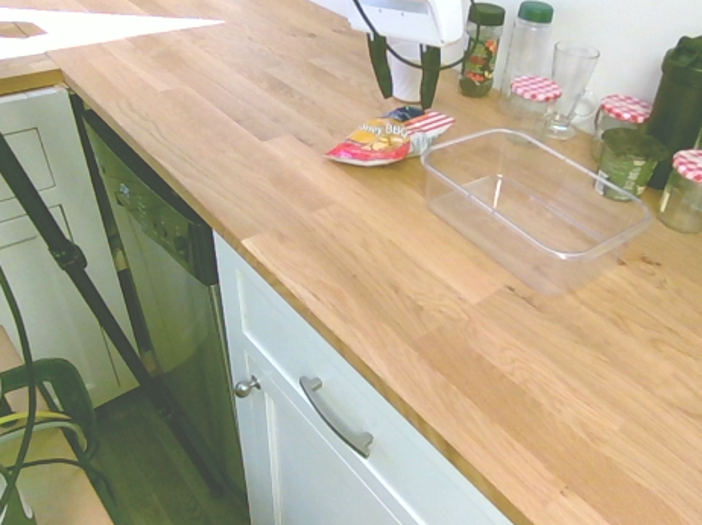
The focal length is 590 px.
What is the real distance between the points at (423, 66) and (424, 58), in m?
0.012
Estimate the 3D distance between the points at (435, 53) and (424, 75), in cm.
3.2
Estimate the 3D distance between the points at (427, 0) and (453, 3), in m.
0.033
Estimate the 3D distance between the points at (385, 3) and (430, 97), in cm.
14.1
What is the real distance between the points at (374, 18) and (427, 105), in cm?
14.2
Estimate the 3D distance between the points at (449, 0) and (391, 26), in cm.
10.7
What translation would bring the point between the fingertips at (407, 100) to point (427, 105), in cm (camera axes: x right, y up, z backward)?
2.9, -1.5, 3.5
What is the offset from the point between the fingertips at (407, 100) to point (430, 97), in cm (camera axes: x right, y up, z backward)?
3.3, -0.5, 3.9
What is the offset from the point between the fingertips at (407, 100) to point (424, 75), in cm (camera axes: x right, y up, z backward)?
2.4, 2.0, 6.6
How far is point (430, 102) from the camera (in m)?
0.851
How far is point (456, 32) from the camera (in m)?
0.763
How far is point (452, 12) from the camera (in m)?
0.747
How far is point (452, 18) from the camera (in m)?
0.750
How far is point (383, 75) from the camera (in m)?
0.886
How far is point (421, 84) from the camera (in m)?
0.831
